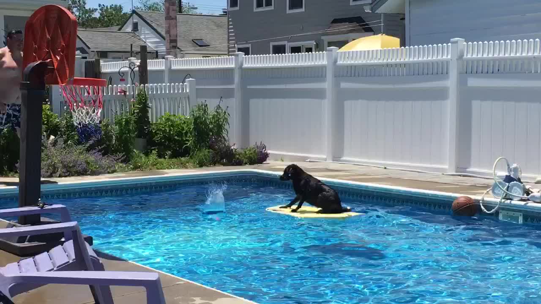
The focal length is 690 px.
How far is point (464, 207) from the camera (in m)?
9.672
